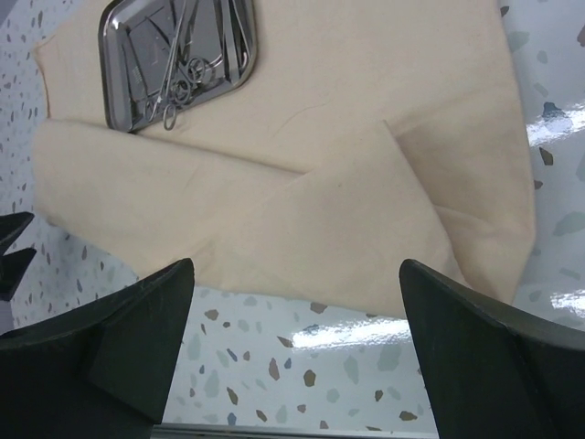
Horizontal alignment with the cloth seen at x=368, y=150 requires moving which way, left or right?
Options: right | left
right
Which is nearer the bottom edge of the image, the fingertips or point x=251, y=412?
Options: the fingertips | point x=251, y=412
point x=251, y=412
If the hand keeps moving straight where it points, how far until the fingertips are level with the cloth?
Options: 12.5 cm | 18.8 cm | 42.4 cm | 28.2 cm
12.5 cm
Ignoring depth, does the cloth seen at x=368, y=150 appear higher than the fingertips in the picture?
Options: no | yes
yes
